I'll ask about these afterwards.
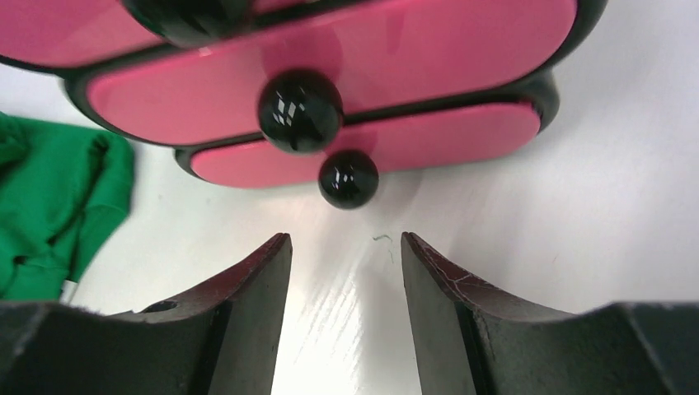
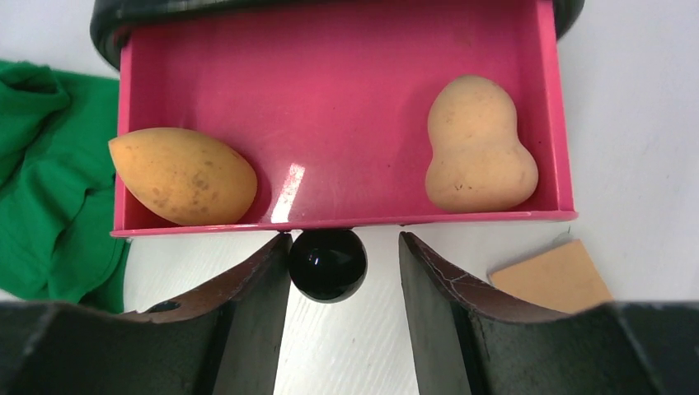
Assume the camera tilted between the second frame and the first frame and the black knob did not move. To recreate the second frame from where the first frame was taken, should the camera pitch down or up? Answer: up
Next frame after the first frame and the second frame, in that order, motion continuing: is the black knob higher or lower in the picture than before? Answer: lower
